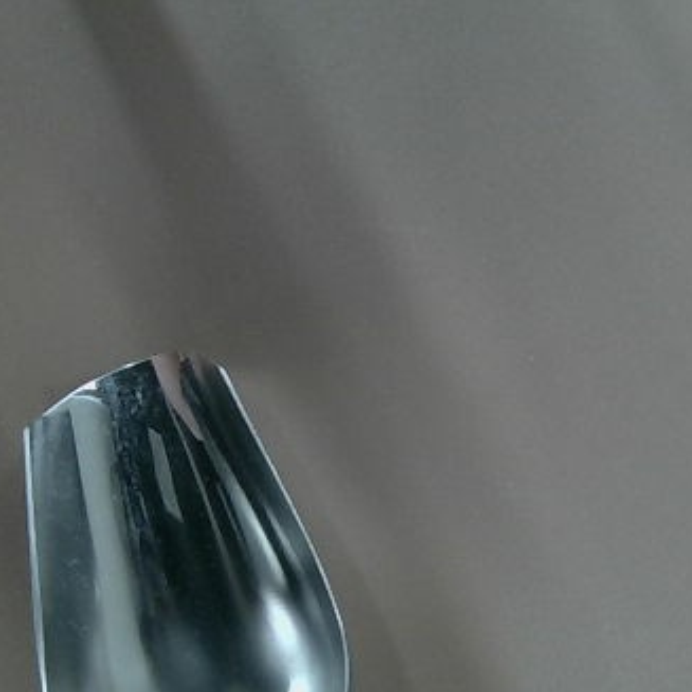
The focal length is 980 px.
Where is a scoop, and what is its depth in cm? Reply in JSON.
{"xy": [189, 623], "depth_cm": 30.1}
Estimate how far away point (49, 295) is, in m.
0.323
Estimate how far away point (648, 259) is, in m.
0.295
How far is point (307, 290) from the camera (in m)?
0.310
